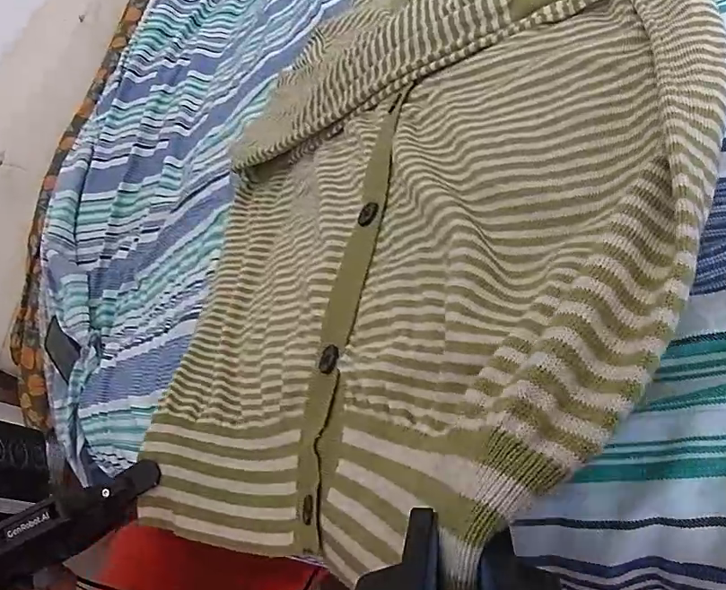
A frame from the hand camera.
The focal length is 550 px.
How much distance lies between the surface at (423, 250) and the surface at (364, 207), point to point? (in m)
0.067 m.
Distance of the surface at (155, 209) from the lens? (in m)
0.836 m.
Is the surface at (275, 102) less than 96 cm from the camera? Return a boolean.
True
